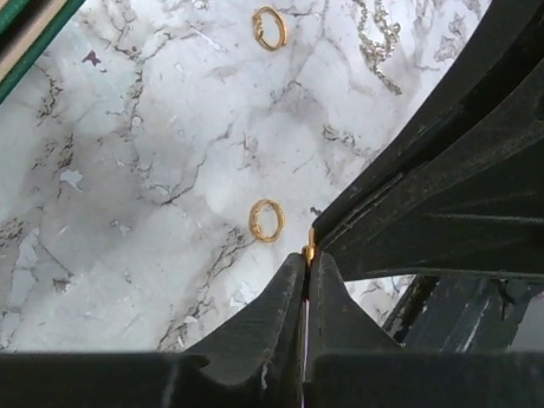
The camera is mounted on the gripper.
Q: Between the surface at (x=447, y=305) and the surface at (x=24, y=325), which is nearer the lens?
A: The surface at (x=24, y=325)
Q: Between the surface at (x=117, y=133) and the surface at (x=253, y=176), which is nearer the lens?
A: The surface at (x=117, y=133)
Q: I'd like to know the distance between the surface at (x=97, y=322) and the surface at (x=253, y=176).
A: 9.8 cm
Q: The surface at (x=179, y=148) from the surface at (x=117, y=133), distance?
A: 2.8 cm
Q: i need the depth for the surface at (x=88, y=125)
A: 20.2 cm
